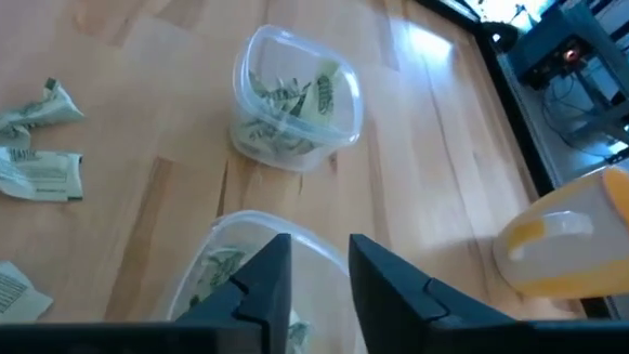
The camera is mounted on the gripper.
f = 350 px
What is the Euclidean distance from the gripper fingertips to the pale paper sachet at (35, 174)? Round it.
approximately 6 in

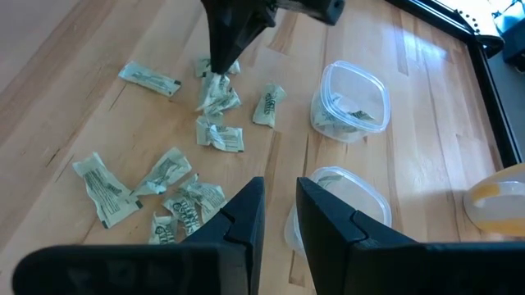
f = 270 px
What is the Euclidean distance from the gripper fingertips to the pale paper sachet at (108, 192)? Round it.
approximately 7 in

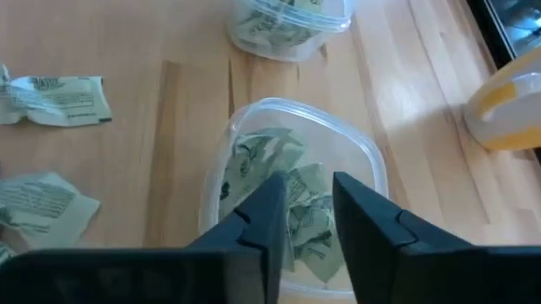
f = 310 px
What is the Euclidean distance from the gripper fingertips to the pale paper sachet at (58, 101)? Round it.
approximately 6 in

